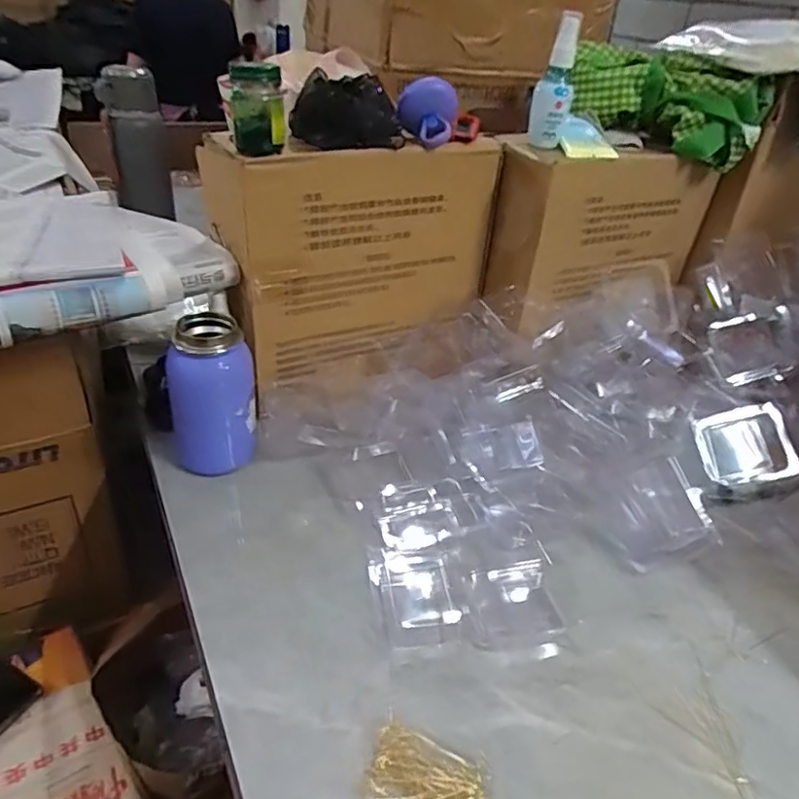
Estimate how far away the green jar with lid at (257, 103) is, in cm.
50.0
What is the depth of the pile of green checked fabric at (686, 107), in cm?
67.3
